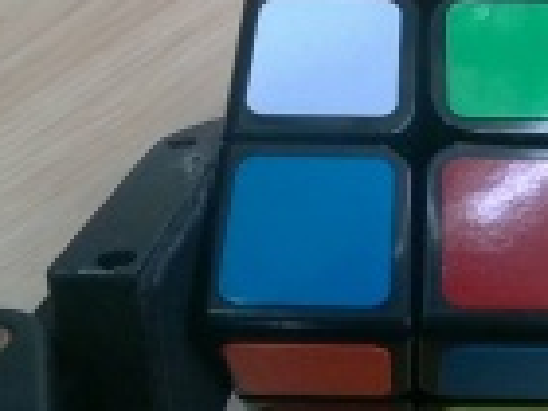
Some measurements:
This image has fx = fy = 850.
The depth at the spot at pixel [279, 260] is 7.9 centimetres.
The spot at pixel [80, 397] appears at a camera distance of 7.7 centimetres.
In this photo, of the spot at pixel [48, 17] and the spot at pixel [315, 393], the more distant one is the spot at pixel [48, 17].
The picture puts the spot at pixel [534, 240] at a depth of 7.6 centimetres.
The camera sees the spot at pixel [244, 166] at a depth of 8.4 centimetres.
